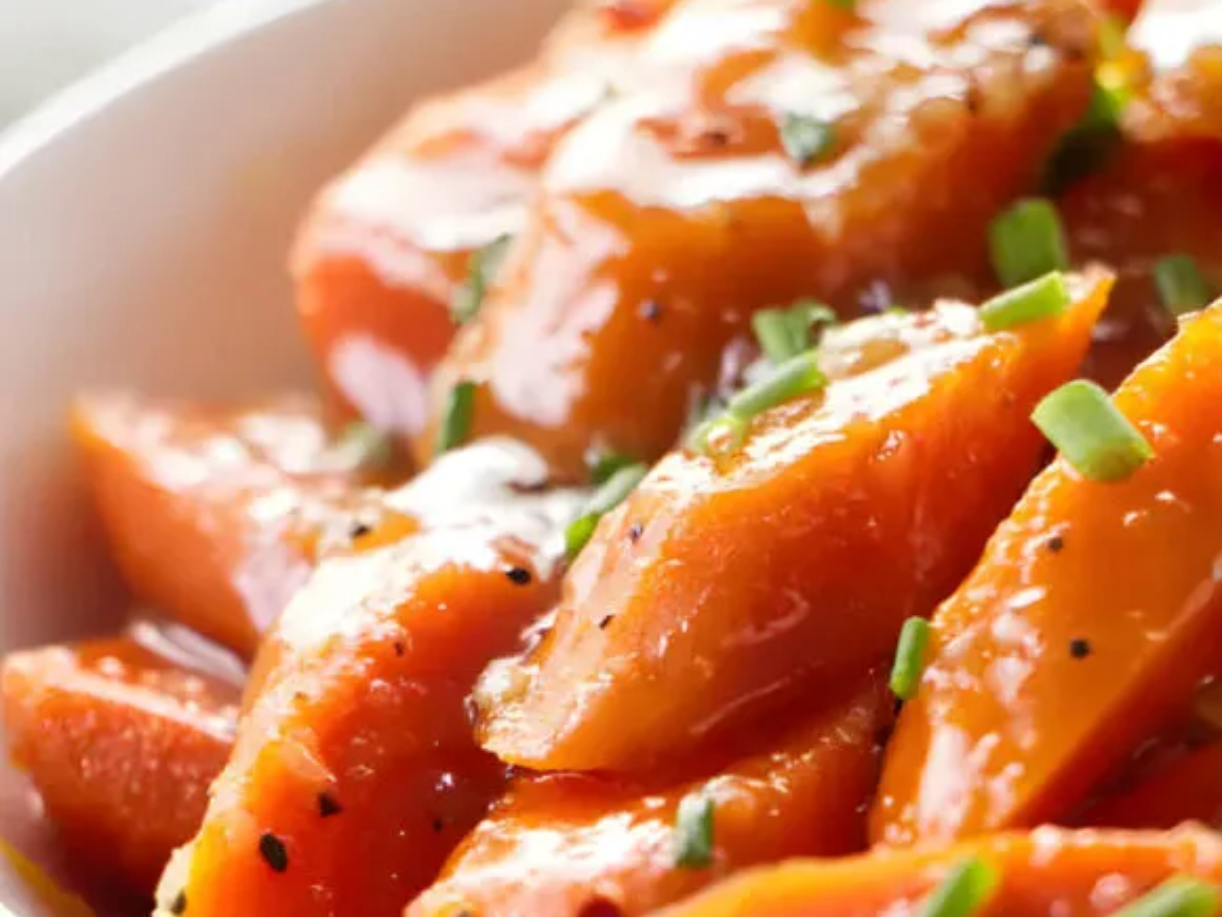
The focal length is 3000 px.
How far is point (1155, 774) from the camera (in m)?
0.17
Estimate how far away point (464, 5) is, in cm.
26.8
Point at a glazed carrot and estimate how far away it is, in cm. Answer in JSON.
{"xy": [782, 165], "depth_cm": 20.1}
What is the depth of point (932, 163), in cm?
20.0
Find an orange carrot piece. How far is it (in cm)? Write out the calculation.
Position in the image: (789, 540)
Opposite edges: (510, 762), (1105, 294)
Apparent size = √((1105 − 510)² + (762 − 294)²) = 757 px
Real size ≈ 4.4 cm
Distance from the camera = focal length × real size ÷ apparent size = 3000 × 4.4 ÷ 757 = 17.4 cm
